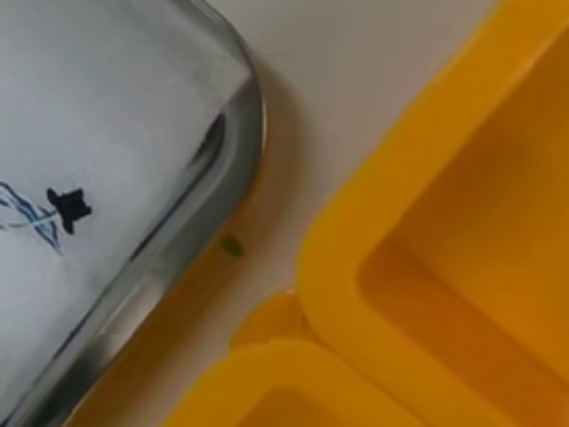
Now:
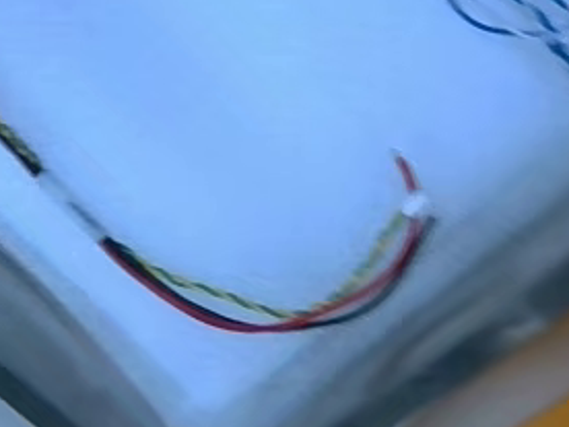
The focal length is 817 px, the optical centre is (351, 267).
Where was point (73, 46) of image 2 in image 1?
out of view
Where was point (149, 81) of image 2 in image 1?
out of view
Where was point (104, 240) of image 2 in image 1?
out of view
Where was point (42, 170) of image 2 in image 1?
out of view
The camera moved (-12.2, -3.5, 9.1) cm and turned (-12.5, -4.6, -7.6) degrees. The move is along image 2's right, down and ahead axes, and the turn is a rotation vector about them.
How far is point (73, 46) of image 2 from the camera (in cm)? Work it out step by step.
Match in image 1: out of view, so can't triangulate
Depth ~ 19.9 cm
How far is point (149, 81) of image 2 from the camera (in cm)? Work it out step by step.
Match in image 1: out of view, so can't triangulate
Depth ~ 19.9 cm
